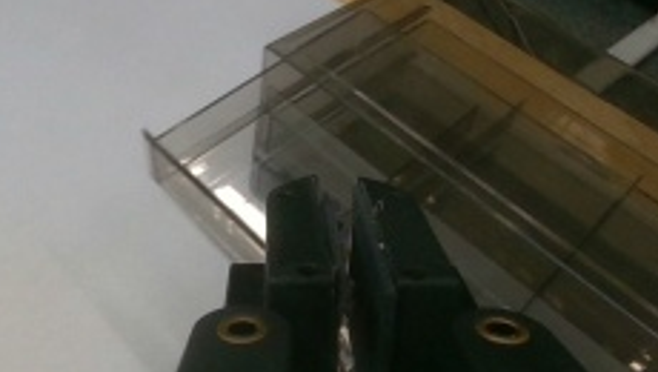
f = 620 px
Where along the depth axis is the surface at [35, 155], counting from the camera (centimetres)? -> 34.9cm
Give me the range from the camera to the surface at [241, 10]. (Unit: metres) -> 0.464m
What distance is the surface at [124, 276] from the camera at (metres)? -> 0.310m
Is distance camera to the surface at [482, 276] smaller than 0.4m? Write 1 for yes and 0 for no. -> 1
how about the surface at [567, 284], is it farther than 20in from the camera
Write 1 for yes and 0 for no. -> 0
